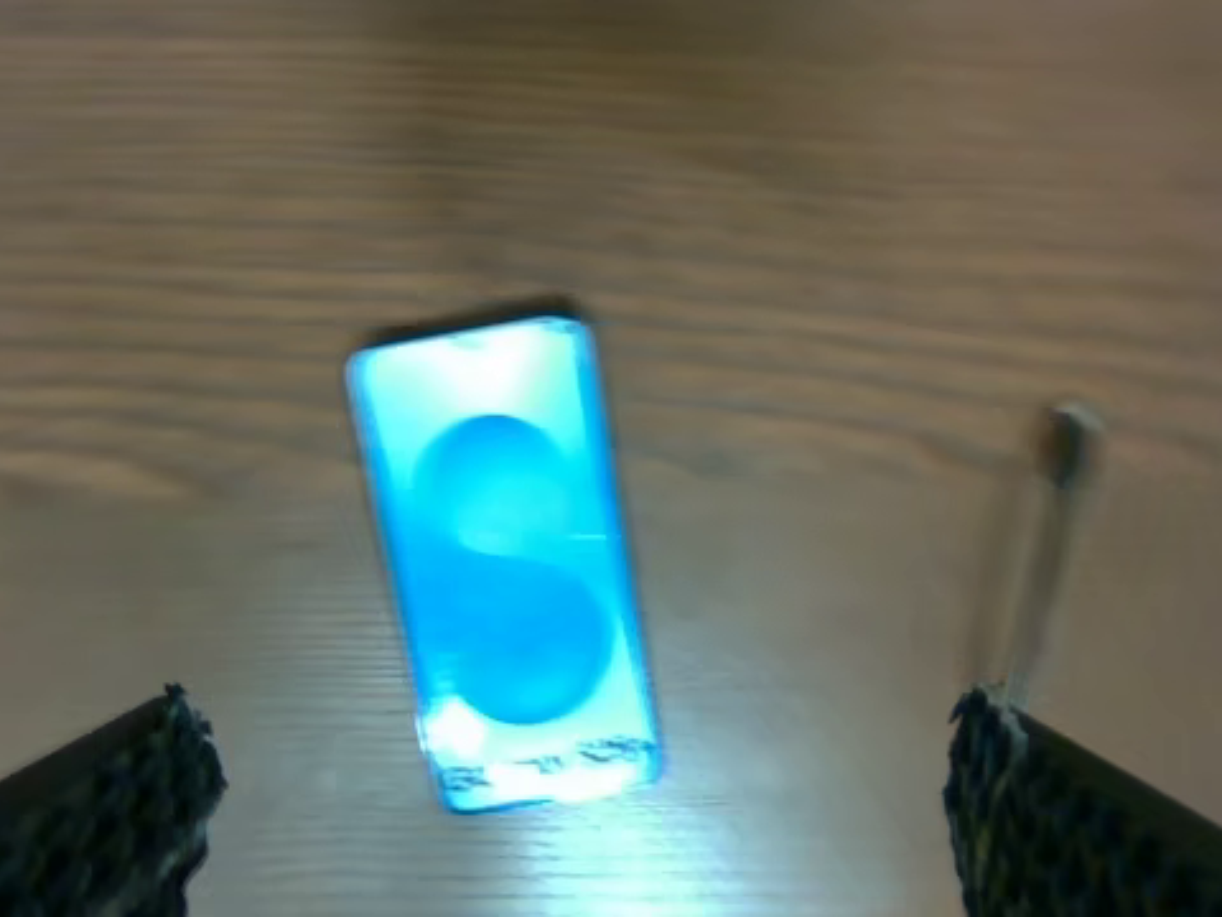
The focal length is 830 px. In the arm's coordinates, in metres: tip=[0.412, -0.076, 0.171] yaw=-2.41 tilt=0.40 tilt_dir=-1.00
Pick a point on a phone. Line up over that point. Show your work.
Phone: pixel (474, 393)
Spot straight below the gripper: (548, 532)
Offset right in the picture: about -0.024 m
Offset up in the picture: about 0.043 m
Picture right, in the arm's axes = (cos(yaw), sin(yaw)) = (cos(-2.41), sin(-2.41)) = (-0.744, -0.668)
Picture up, in the arm's axes = (-sin(yaw), cos(yaw)) = (0.668, -0.744)
Move = offset right * picture right + offset up * picture up = -0.024 * (-0.744, -0.668) + 0.043 * (0.668, -0.744) = (0.047, -0.016) m
New position = tip + move = (0.412, -0.076) + (0.047, -0.016) = (0.459, -0.092) m
Distance to move = sqrt(0.047^2 + (-0.016)^2) = 0.050 m
Lined up already (within 0.02 m)? 0.050 >= 0.02, so no
